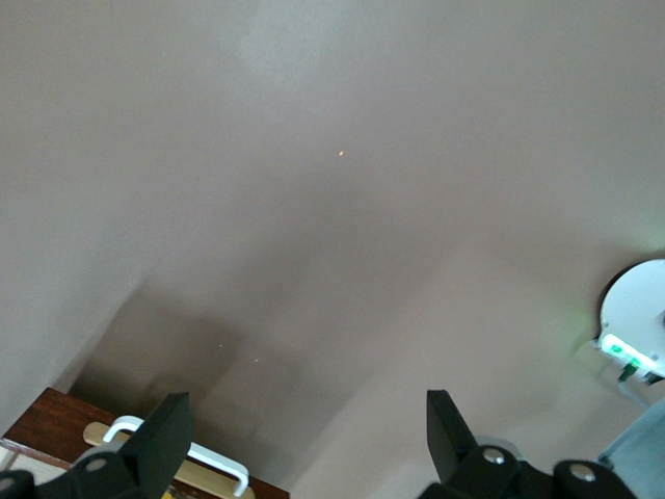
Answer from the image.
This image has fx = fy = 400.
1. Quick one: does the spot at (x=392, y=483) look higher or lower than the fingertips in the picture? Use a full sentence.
The spot at (x=392, y=483) is lower in the picture.
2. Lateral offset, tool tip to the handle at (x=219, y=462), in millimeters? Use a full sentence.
In the left-right direction, the handle at (x=219, y=462) is displaced from the claw by 115 mm to the left.
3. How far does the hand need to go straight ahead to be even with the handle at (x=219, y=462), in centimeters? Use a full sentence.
Only counting the approach direction, the handle at (x=219, y=462) is forward of the fingertip plane by 26.0 cm.
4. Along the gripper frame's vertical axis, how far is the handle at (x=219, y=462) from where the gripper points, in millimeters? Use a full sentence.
The gripper's vertical error to the handle at (x=219, y=462), expressed in its own frame, is 207 mm down.
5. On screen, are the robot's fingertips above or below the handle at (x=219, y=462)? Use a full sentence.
In the image, the robot's fingertips are above the handle at (x=219, y=462).
